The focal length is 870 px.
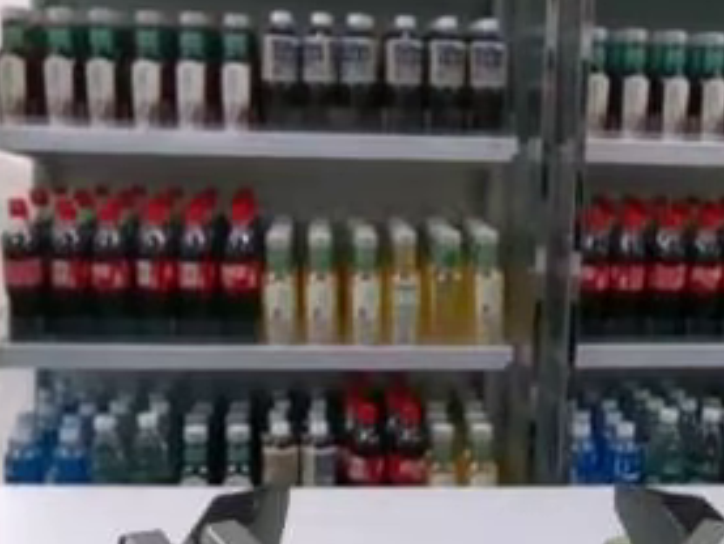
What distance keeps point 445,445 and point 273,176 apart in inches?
25.41

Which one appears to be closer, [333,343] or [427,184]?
[333,343]

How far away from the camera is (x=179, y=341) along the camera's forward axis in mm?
1466

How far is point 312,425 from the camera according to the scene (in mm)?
1521

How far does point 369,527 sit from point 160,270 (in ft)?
3.054

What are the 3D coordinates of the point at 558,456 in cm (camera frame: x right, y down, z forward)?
(32.7, 30.6, 141.1)

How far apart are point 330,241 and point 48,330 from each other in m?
0.499

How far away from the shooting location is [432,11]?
172.4 centimetres

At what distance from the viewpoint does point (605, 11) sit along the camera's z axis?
1.693 m

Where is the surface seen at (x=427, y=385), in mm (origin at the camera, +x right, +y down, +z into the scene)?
(132, 226, 1705)

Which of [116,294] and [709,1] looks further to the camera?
[709,1]

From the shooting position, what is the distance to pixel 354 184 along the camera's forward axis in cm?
177.0

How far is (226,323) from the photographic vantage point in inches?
58.93

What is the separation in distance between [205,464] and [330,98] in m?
0.667

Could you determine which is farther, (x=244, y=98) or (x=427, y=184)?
(x=427, y=184)

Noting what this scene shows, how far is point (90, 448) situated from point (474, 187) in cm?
89.4

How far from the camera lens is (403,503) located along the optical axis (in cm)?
66.2

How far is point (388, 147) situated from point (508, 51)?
278 mm

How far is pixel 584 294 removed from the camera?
150.9cm

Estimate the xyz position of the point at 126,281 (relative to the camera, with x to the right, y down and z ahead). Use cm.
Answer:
(-39.3, 1.6, 146.7)

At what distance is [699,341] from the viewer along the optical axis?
1508 millimetres
